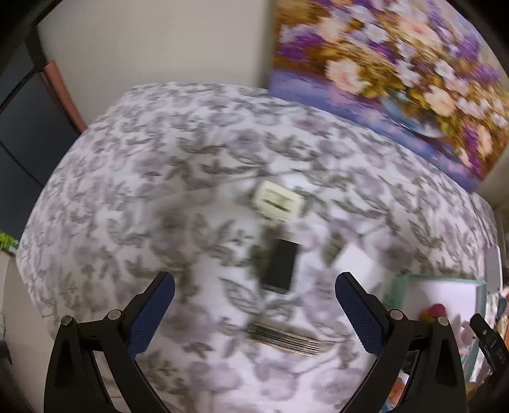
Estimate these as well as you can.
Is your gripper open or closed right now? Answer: It's open.
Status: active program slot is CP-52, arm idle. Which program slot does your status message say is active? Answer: The active program slot is CP-52.
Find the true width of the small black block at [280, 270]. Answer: 1.0 in
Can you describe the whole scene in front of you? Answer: I'm looking down at a rounded table covered with a white cloth patterned in grey and mauve flowers, with a few small items near its middle. A colourful painting of flowers leans at the back, and a tray with assorted things sits at the right. The dark jaws of my gripper, with blue inner pads, reach in from the bottom.
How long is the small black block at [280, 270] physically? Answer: 2.1 in
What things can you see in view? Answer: Flowered tablecloth, flower painting, cream item, black block, striped strip, white item, green-edged tray
